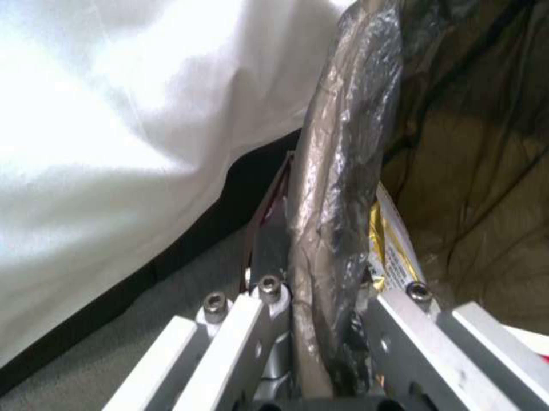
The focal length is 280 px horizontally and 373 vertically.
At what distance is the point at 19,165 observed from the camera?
0.322 ft

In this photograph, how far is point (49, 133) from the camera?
0.102m

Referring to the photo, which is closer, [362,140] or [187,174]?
[362,140]

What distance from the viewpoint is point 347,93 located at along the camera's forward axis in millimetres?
109

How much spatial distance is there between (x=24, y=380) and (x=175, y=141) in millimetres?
228

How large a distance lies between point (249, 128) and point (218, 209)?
113 millimetres

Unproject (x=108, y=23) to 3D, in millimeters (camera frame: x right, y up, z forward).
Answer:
(-62, 52, 104)

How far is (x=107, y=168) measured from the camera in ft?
0.387

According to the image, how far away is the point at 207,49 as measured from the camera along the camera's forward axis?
0.126 meters

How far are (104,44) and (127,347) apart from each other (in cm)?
22.6

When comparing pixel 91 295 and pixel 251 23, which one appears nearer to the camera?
pixel 251 23

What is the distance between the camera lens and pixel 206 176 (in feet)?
0.555

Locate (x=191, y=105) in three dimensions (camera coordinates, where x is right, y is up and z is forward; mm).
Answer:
(-38, 37, 132)

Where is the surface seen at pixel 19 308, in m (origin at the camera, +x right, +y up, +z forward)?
(-0.123, -0.037, 0.134)

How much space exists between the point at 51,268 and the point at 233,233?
217 millimetres

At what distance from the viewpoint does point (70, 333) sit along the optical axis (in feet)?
0.780

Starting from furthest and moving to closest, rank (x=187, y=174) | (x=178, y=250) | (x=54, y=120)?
(x=178, y=250) > (x=187, y=174) > (x=54, y=120)

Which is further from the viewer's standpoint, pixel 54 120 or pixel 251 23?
pixel 251 23

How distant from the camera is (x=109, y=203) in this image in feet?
0.416

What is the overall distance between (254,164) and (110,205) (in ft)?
0.545

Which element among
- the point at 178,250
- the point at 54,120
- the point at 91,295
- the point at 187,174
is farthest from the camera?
the point at 178,250

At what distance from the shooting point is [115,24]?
105 millimetres

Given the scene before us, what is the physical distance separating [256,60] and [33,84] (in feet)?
0.307
